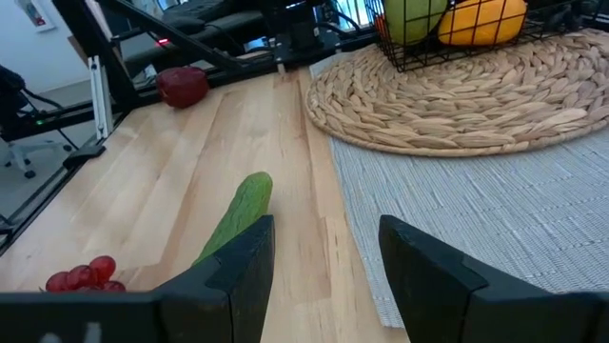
Q1. Which direction, right or left, in the camera's frame, would you tell someone to slide the gripper so it sits level with the cucumber side to side?
A1. left

Q2. Suppose the camera were aimed squarely at the red fruit at pixel 102,265. Which way, right or left, should it pan to center the cucumber?
A2. right

Q3. Would a rightward sideways sweep of the gripper, in the camera's view, be the direction that could clip the red fruit at pixel 102,265?
A3. no

